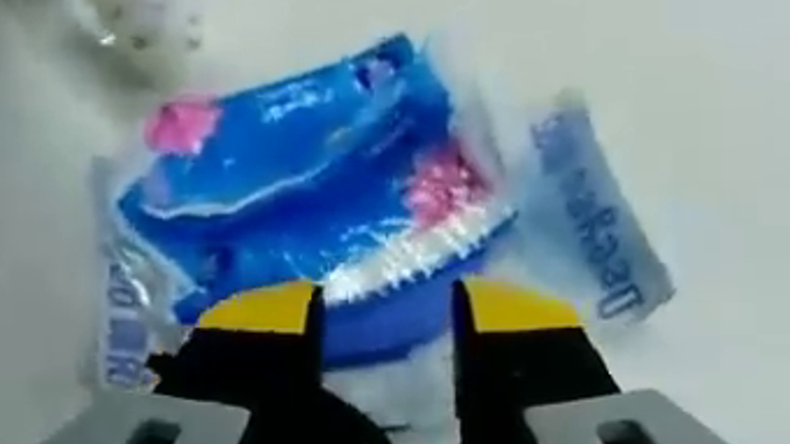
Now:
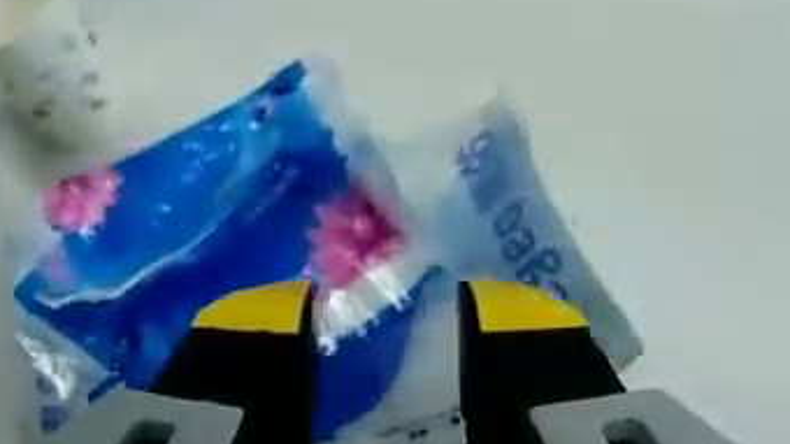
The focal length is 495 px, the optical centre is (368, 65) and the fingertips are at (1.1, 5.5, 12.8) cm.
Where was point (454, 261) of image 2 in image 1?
[525, 214]
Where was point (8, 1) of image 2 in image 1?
out of view
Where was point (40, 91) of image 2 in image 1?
[146, 22]
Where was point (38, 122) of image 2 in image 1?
[131, 52]
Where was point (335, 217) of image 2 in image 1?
[431, 167]
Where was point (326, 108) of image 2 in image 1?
[442, 74]
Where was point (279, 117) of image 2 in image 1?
[405, 74]
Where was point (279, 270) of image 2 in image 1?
[377, 207]
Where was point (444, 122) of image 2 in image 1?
[520, 103]
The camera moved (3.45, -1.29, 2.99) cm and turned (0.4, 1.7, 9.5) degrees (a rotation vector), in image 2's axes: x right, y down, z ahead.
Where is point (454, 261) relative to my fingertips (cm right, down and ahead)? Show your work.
Match in image 1: (525, 214)
Lens distortion: too large to triangulate
Depth by eye ≈ 13.7 cm
Right of the camera ≈ 2.5 cm
Down from the camera ≈ 5.8 cm
From the fingertips = (right, down, depth) − fingertips = (2.5, 5.8, 13.7) − (1.1, 5.5, 12.8) = (1.4, 0.3, 0.9) cm
Is that point where the fingertips would close? maybe
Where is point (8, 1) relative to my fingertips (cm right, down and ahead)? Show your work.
Match in image 1: out of view, so can't triangulate
Depth by eye ≈ 21.0 cm
Right of the camera ≈ -19.2 cm
Down from the camera ≈ -3.4 cm
From the fingertips = (right, down, depth) − fingertips = (-19.2, -3.4, 21.0) − (1.1, 5.5, 12.8) = (-20.3, -8.9, 8.2) cm
Is that point where the fingertips would close? no
